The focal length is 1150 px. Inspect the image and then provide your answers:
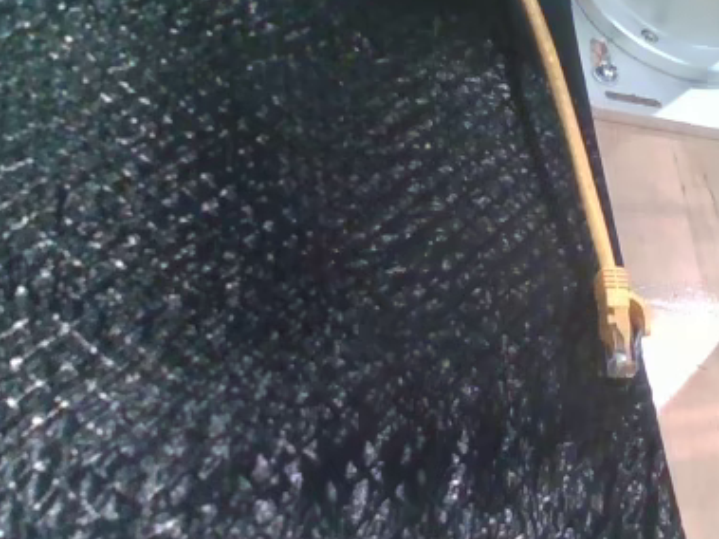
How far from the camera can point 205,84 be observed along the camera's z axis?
391mm

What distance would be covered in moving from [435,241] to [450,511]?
0.10m

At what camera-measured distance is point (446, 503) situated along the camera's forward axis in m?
0.32

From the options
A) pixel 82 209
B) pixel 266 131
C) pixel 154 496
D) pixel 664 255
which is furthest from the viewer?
pixel 664 255

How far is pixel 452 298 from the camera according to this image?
0.36m

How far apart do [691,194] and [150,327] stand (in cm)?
30.6

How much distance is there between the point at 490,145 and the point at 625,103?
0.17 m

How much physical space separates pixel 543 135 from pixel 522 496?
153mm

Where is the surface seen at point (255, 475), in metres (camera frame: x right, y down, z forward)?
(-0.028, 0.055, 0.307)

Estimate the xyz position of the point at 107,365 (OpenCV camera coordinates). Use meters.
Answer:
(-0.068, 0.026, 0.316)

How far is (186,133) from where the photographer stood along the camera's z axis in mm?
376

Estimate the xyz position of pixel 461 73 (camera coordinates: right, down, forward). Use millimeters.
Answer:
(38, -73, 431)

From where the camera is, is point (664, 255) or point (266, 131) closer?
point (266, 131)

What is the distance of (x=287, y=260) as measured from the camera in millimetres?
355

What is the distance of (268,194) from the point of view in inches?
14.56

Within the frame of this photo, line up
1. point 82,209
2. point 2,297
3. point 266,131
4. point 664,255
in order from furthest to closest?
1. point 664,255
2. point 266,131
3. point 82,209
4. point 2,297

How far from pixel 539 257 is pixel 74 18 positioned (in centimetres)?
17.3

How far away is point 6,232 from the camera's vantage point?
33.5 centimetres

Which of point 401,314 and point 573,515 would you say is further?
point 401,314

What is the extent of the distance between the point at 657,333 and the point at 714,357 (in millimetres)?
27

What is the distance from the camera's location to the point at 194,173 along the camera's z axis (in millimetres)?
366

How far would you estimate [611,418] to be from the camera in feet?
1.18

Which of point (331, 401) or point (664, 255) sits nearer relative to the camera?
point (331, 401)
